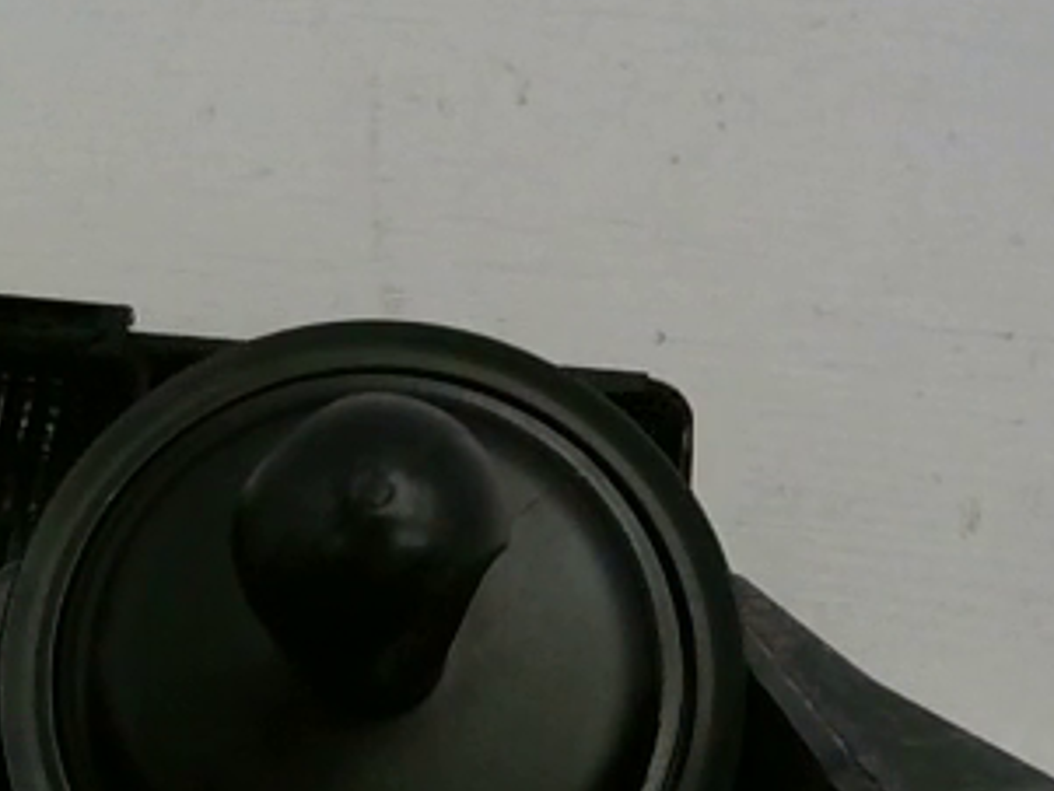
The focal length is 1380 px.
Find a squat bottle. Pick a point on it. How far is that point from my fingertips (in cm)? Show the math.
Where the fingertips would meet: pixel (379, 602), depth ≈ 14.9 cm
Squat bottle: pixel (106, 750), depth ≈ 10.3 cm
Forward = object depth - fingertip depth = 10.3 - 14.9 = -4.6 cm
Right of the fingertips ≈ -1.9 cm
Down from the fingertips ≈ 0.6 cm
Distance = sqrt(forward^2 + right^2 + down^2) = sqrt((-4.6)^2 + (-1.9)^2 + 0.6^2) = 5.0 cm
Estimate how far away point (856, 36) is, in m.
0.31
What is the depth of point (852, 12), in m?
0.31
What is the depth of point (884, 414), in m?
0.27
